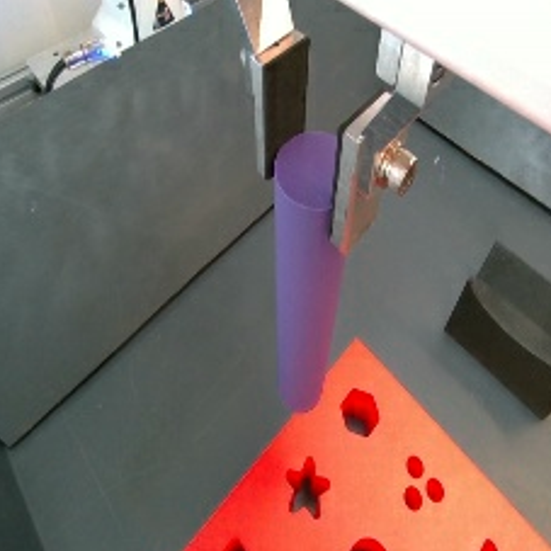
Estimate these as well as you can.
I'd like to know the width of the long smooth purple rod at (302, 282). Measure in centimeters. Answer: 3.1 cm
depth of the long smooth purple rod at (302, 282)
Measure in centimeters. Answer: 17.3 cm
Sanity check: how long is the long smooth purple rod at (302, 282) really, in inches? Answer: 6.1 in
